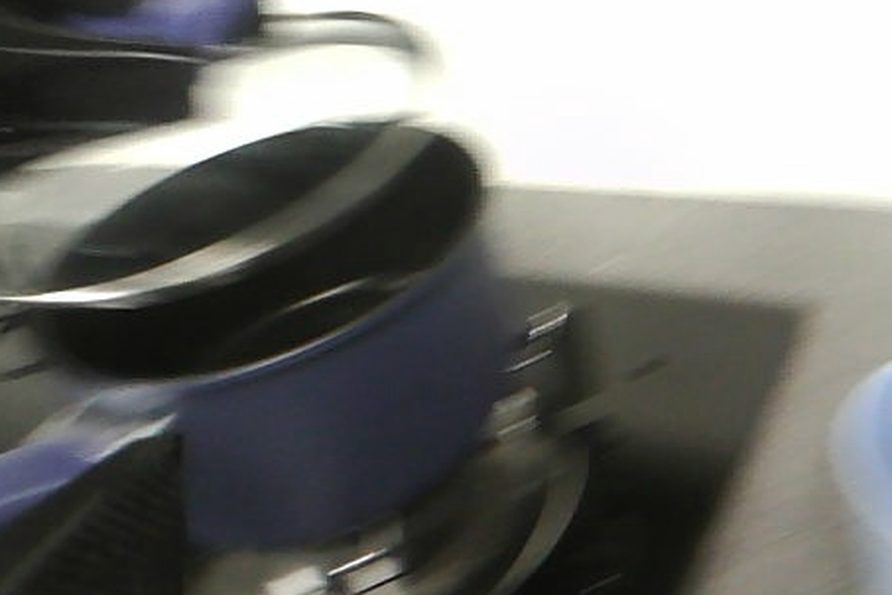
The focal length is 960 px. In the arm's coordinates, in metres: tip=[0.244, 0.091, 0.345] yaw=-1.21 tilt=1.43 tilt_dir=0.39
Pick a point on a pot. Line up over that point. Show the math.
Pot: at (323, 379)
Going straight down, the gripper lands: below the picture
Error right in the picture ≈ -0.090 m
Error up in the picture ≈ 0.149 m
Picture right, in the arm's axes = (cos(yaw), sin(yaw)) = (cos(-1.21), sin(-1.21)) = (0.353, -0.936)
Picture up, in the arm's axes = (-sin(yaw), cos(yaw)) = (0.936, 0.353)
Move = error right · picture right + error up · picture up = -0.090 · (0.353, -0.936) + 0.149 · (0.936, 0.353) = (0.108, 0.137) m
Goal = tip + move = (0.244, 0.091) + (0.108, 0.137) = (0.352, 0.228) m
Length of the move = √(0.108² + 0.137²) = 0.174 m
Lined up before moving (within 0.02 m)? 0.174 ≥ 0.02, so no
